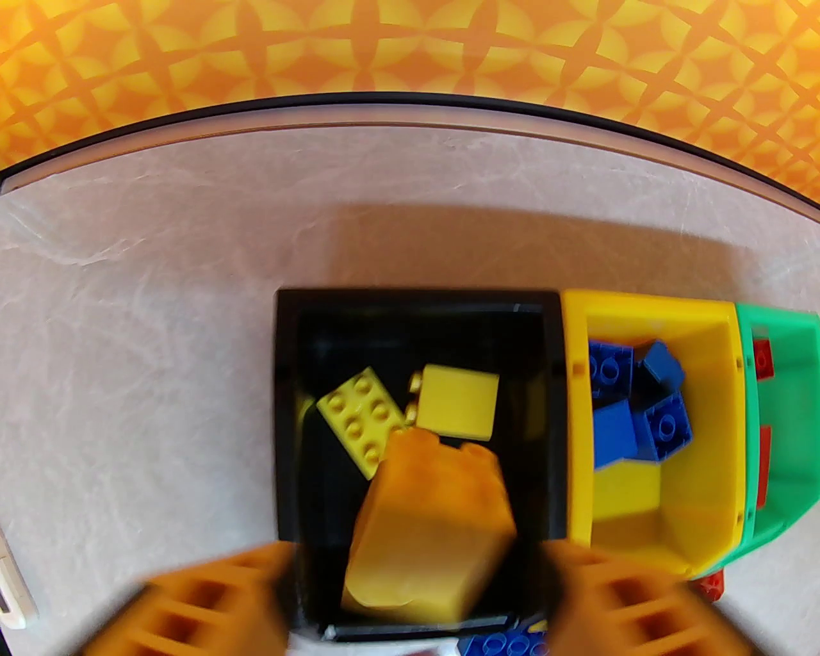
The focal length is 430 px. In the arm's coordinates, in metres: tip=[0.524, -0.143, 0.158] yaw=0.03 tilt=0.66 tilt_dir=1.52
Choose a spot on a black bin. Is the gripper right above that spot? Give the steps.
Black bin: at (288, 410)
Where the gripper would land: (369, 478)
Error right in the picture: about -0.033 m
Error up in the picture: about 0.033 m
Picture right, in the arm's axes = (cos(yaw), sin(yaw)) = (cos(0.03), sin(0.03)) = (1.000, 0.030)
Picture up, in the arm's axes = (-sin(yaw), cos(yaw)) = (-0.030, 1.000)
Move = error right * picture right + error up * picture up = -0.033 * (1.000, 0.030) + 0.033 * (-0.030, 1.000) = (-0.034, 0.032) m
Goal = tip + move = (0.524, -0.143) + (-0.034, 0.032) = (0.490, -0.111) m
Distance to move = sqrt((-0.034)^2 + 0.032^2) = 0.047 m
Lined up (within 0.02 m)? 0.047 >= 0.02, so no
